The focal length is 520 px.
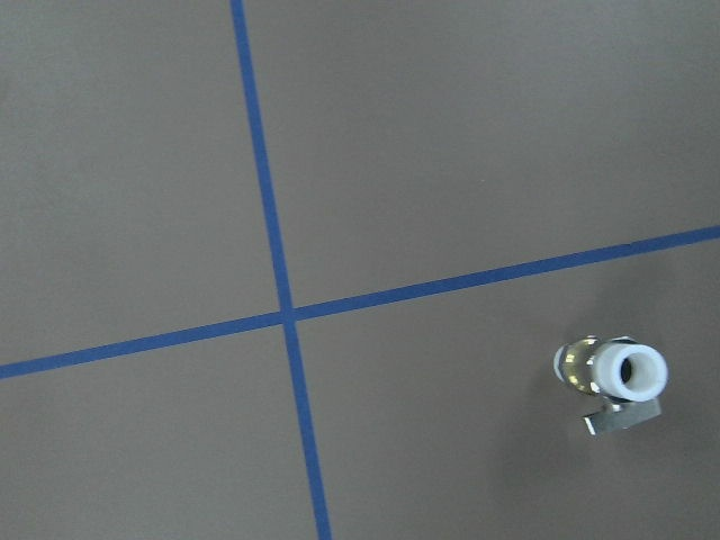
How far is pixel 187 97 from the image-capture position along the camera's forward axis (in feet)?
1.37

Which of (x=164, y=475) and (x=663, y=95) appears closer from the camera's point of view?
(x=164, y=475)

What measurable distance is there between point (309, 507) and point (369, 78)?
1.109 feet

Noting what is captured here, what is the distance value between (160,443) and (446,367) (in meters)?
0.23

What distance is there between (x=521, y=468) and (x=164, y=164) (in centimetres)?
36.3

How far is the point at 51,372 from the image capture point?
15.78 inches

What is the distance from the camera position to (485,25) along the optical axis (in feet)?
1.40

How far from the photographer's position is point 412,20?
426mm

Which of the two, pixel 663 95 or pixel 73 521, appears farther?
pixel 663 95

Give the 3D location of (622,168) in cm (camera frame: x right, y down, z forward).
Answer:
(20.9, -8.3, 41.6)

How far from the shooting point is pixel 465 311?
0.41m

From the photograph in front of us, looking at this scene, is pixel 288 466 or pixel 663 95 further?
pixel 663 95

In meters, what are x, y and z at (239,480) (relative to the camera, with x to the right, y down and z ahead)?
(-0.091, 0.158, 0.394)

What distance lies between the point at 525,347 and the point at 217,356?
23.8 cm

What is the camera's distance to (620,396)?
324 mm

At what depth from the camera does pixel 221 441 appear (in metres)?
0.40

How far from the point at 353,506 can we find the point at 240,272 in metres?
0.20

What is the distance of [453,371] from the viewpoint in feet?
1.32

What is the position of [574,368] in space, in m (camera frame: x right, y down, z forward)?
(0.151, 0.068, 0.367)

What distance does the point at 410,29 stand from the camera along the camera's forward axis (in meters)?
0.42

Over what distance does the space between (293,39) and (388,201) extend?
15.4 centimetres
